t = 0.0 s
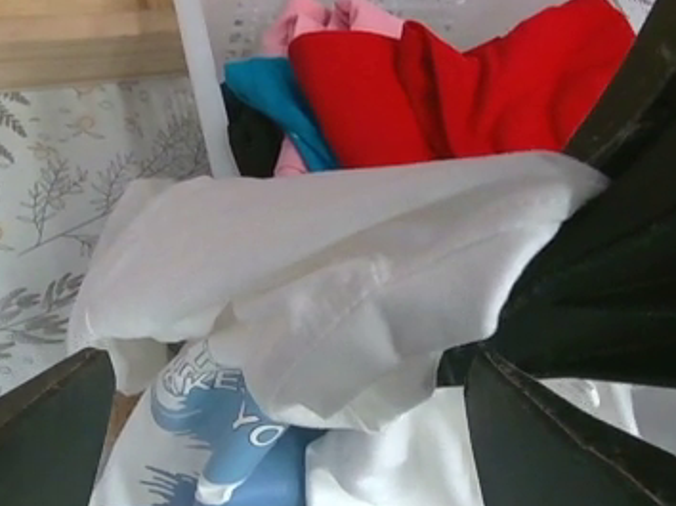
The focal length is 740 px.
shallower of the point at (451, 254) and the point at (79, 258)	point at (451, 254)
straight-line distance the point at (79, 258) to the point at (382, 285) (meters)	0.312
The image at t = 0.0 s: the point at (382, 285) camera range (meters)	0.146
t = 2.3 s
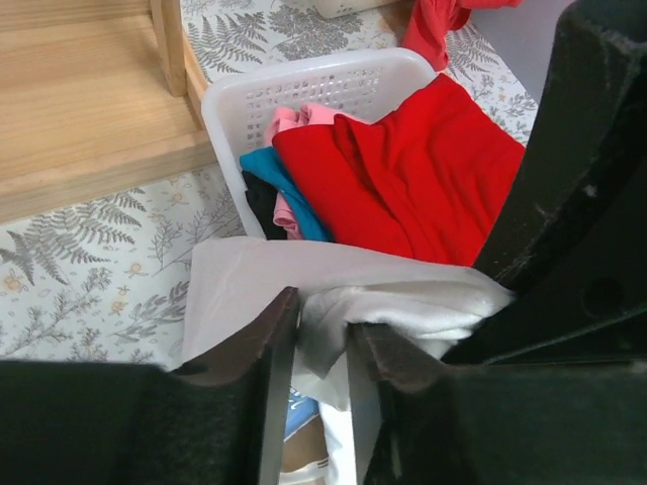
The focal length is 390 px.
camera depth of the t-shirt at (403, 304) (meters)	0.112
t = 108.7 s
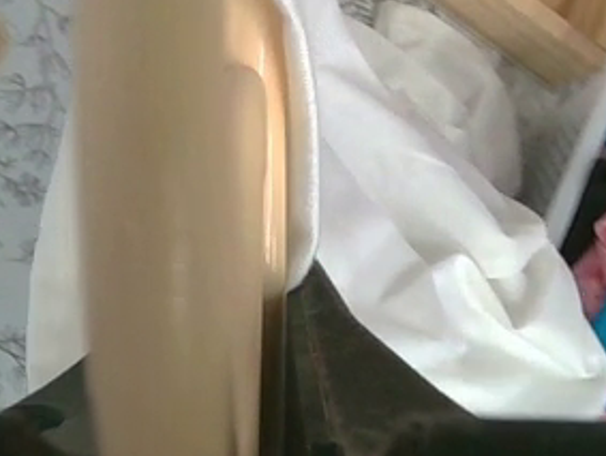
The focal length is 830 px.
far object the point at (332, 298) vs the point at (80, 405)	point at (332, 298)
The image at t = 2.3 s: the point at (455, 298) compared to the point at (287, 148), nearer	point at (455, 298)
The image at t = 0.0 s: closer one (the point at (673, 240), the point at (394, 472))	point at (673, 240)
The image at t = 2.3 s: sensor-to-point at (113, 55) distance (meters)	0.458
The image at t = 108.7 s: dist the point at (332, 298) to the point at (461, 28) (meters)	0.479
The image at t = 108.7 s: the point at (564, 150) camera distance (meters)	0.496
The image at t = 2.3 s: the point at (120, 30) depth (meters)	0.470
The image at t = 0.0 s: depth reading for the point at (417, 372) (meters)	0.161
